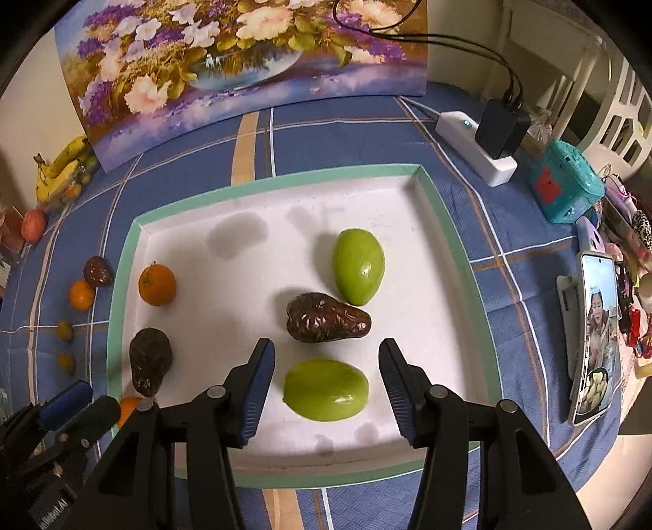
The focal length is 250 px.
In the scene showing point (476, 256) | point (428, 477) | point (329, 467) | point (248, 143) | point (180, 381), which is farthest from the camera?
point (248, 143)

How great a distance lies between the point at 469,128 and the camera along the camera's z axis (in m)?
0.230

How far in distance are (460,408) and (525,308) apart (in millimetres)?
175

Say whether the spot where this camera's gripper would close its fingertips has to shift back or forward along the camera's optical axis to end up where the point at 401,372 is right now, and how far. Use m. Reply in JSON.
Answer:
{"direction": "back", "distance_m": 0.044}

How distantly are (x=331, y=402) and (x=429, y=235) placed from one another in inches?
6.13

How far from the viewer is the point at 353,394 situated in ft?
0.416

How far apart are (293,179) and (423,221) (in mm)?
120

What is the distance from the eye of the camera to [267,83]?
0.271 meters

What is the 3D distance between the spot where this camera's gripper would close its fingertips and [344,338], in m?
0.045

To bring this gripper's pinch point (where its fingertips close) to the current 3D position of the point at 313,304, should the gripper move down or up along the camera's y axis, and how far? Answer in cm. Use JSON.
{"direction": "up", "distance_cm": 2.2}

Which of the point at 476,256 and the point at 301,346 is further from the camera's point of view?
the point at 476,256

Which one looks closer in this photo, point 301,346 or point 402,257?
point 301,346

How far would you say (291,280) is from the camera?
192 millimetres

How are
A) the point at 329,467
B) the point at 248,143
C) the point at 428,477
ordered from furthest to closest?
the point at 248,143 → the point at 329,467 → the point at 428,477

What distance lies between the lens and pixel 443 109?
0.296 metres

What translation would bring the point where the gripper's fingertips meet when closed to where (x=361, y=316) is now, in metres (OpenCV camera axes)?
(0.023, -0.013, 0.031)

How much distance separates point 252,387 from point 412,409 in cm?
5.6

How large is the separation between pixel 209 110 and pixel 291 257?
0.956 feet

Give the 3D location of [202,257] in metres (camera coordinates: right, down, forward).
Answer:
(-0.109, -0.020, 0.205)

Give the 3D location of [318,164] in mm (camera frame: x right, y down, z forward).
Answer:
(-7, -120, 238)

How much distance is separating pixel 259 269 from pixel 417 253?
0.130 metres

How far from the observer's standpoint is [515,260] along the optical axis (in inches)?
7.42

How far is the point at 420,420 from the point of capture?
6.4 centimetres

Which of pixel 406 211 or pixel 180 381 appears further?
pixel 406 211

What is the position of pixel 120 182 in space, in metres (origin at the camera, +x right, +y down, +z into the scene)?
(-0.322, -0.155, 0.272)

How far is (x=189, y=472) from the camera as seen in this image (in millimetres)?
41

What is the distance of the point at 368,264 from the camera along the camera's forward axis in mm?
159
